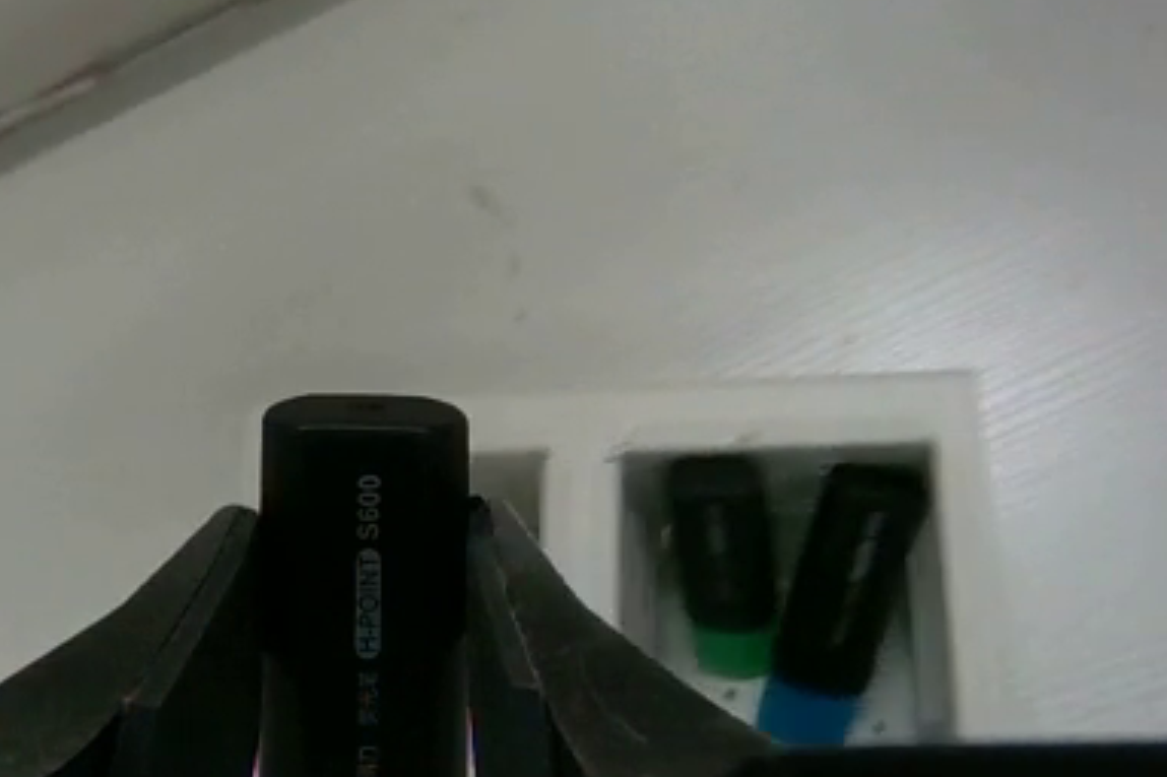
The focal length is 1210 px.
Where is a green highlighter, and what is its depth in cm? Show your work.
Pixel: (720, 565)
Edge pixels: (677, 570), (771, 563)
Span in pixels = √((771 - 677)² + (570 - 563)²) = 94 px
Physical span ≈ 2.3 cm
Depth = focal length × physical span / span in pixels = 1210 × 2.3 / 94 = 29.6 cm
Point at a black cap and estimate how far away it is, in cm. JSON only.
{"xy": [367, 668], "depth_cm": 13.9}
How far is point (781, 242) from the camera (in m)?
0.431
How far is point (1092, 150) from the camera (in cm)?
40.7
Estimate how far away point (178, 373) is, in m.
0.494
